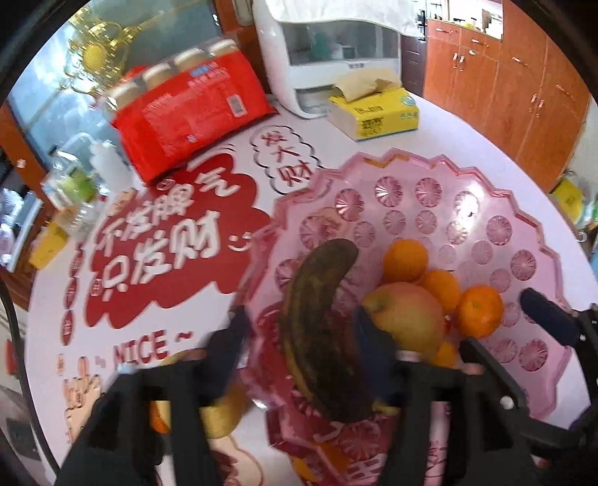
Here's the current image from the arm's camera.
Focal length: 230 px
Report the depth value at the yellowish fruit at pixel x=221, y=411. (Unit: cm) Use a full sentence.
The yellowish fruit at pixel x=221, y=411 lies at roughly 11.5 centimetres from the camera.
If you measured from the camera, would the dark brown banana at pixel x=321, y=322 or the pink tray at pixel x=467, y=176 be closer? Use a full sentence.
Comparing how far the dark brown banana at pixel x=321, y=322 and the pink tray at pixel x=467, y=176 are from the camera, the nearer is the dark brown banana.
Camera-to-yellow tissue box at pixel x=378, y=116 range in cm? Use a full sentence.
The distance from the camera to the yellow tissue box at pixel x=378, y=116 is 28.7 centimetres.
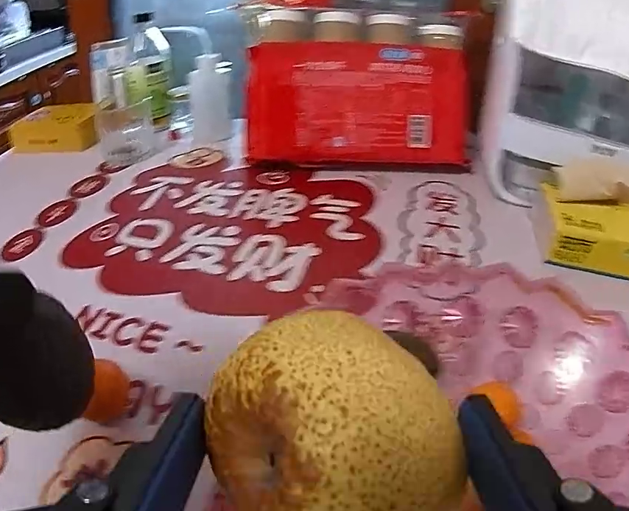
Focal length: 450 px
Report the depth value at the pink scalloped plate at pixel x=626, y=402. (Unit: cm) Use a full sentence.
The pink scalloped plate at pixel x=626, y=402 lies at roughly 23.0 centimetres from the camera.
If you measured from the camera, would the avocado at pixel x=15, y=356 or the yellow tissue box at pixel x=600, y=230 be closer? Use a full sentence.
Comparing how far the avocado at pixel x=15, y=356 and the yellow tissue box at pixel x=600, y=230 are from the camera, the nearer is the avocado.
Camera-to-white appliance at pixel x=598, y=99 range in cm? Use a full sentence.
The distance from the camera to the white appliance at pixel x=598, y=99 is 41.3 centimetres.
